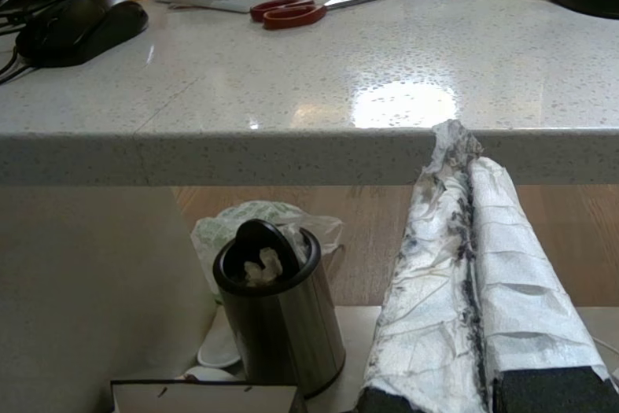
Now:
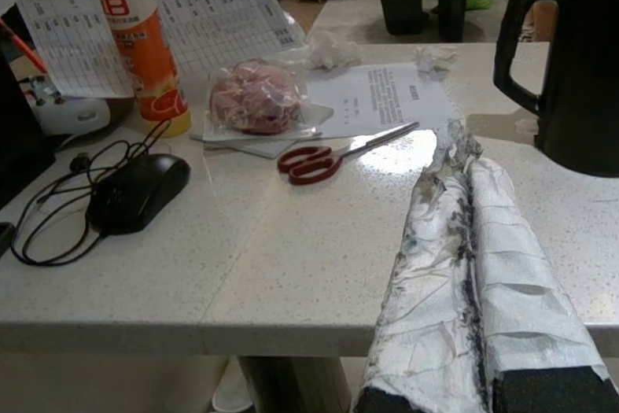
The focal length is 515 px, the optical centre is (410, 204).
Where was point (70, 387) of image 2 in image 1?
[28, 313]
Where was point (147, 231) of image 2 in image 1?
[88, 65]
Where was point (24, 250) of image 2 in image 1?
out of view
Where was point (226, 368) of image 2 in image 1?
[215, 319]
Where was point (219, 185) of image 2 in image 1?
[181, 32]
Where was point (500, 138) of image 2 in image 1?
out of view
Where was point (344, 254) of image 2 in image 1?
[322, 77]
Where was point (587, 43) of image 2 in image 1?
out of view
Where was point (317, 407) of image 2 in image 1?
[307, 357]
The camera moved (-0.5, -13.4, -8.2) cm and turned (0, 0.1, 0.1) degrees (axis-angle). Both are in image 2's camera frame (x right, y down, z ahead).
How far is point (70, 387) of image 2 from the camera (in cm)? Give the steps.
Match in image 1: (28, 313)
Lens distortion: small
Corrected for the turn = (28, 313) rotated by (0, -0.1, -0.1) degrees = (27, 314)
Parallax in y = 314 - 387 = -73 px
Pixels from centre = 314 - 204 = 110 px
Depth = (focal length * move down - pixels from centre * move ahead) / parallax = (515 * (-13.4) - 110 * (-8.2)) / (-73) = (-6901 - (-902)) / (-73) = -5999 / (-73) = 82.2 cm
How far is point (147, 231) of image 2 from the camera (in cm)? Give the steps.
Match in image 1: (88, 65)
Lens distortion: small
Corrected for the turn = (88, 65) rotated by (0, -0.1, -0.1) degrees = (87, 65)
Parallax in y = 65 - 231 = -166 px
Pixels from centre = 65 - 204 = -139 px
Depth = (focal length * move down - pixels from centre * move ahead) / parallax = (515 * (-13.4) - (-139) * (-8.2)) / (-166) = (-6901 - 1139.8) / (-166) = -8040.8 / (-166) = 48.4 cm
